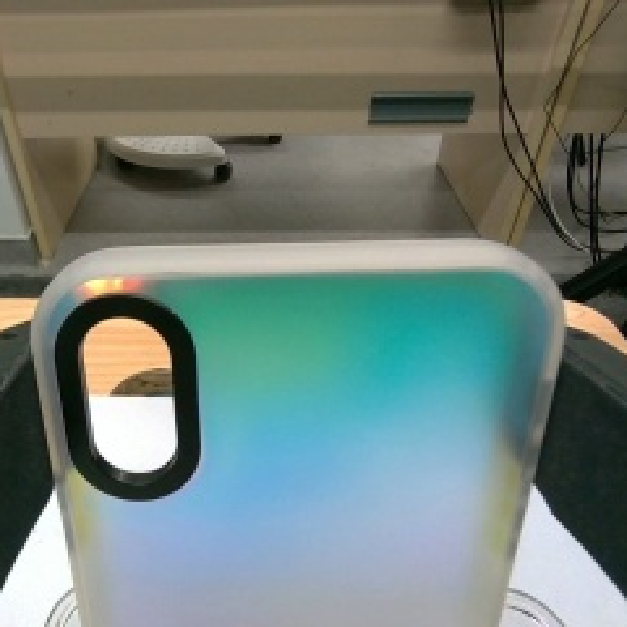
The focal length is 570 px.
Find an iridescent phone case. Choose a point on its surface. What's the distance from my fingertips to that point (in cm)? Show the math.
Where the fingertips would meet: pixel (281, 345), depth ≈ 11.2 cm
Iridescent phone case: pixel (325, 515), depth ≈ 7.8 cm
Forward = object depth − fingertip depth = 7.8 − 11.2 = -3.4 cm
Right of the fingertips ≈ 0.3 cm
Down from the fingertips ≈ 2.1 cm
Total distance = √(forward² + right² + down²) = √((-3.4)² + 0.3² + 2.1²) = 4.0 cm
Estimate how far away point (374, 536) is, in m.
0.079
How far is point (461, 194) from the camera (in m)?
1.669
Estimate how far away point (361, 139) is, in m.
2.042
